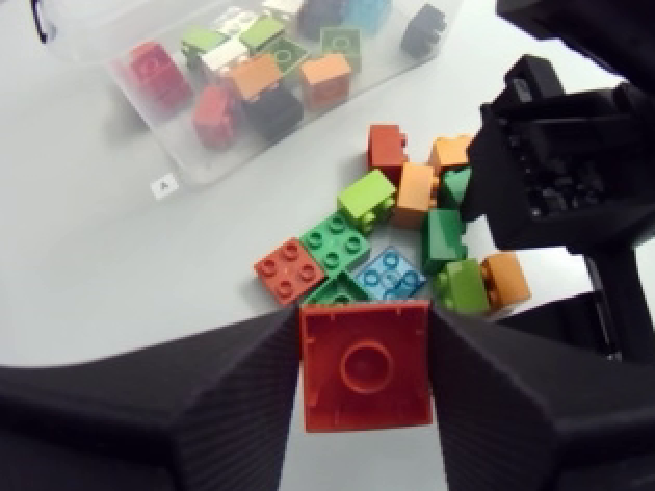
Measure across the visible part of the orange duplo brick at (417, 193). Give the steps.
Real span ≈ 3.8 cm
Edges: (411, 227), (423, 165)
Span in the image = √((423 − 411)² + (227 − 165)²) = 63 px
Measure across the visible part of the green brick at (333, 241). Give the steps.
Real span ≈ 3.3 cm
Edges: (319, 224), (354, 265)
Span in the image = √((354 − 319)² + (265 − 224)²) = 54 px
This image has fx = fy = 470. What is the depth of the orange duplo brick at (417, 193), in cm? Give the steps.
Distance = focal length × real span / span in the image = 470 × 3.8 / 63 = 28.3 cm
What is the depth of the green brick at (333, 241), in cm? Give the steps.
Distance = focal length × real span / span in the image = 470 × 3.3 / 54 = 28.7 cm
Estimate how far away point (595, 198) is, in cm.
14.9
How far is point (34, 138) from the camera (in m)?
0.33
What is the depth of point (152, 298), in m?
0.28
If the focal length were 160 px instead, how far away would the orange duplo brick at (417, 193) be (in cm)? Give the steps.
Distance = focal length × real span / span in the image = 160 × 3.8 / 63 = 9.7 cm
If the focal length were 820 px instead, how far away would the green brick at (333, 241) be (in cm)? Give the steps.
Distance = focal length × real span / span in the image = 820 × 3.3 / 54 = 50.1 cm
